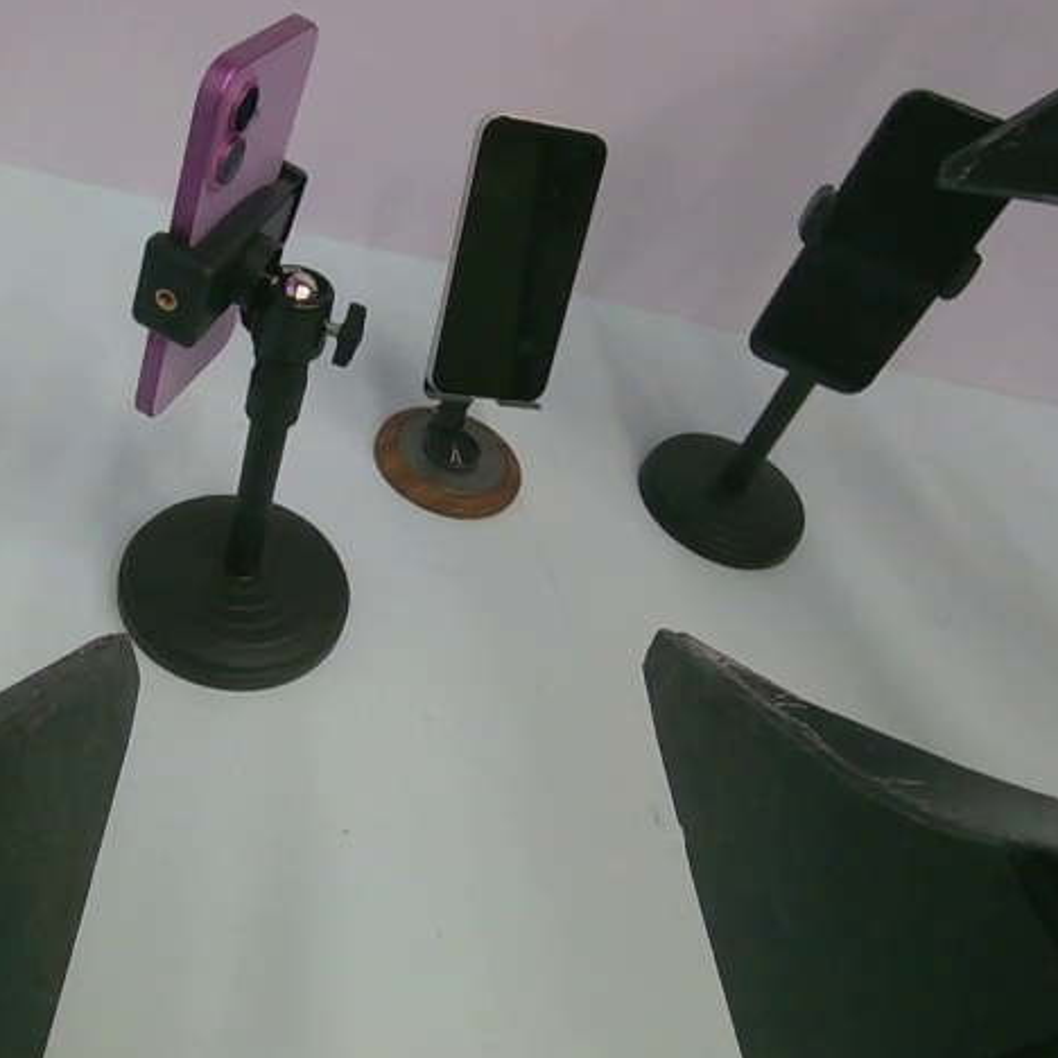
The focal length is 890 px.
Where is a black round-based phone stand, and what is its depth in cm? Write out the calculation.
Location: (238, 634)
Endpoints: (121, 571), (347, 617)
Apparent size = √((347 − 121)² + (617 − 571)²) = 231 px
Physical size ≈ 10.9 cm
Depth = focal length × physical size / apparent size = 890 × 10.9 / 231 = 42.0 cm
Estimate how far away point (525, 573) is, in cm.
50.3
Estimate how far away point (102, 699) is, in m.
0.13
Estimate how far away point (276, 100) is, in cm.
29.1
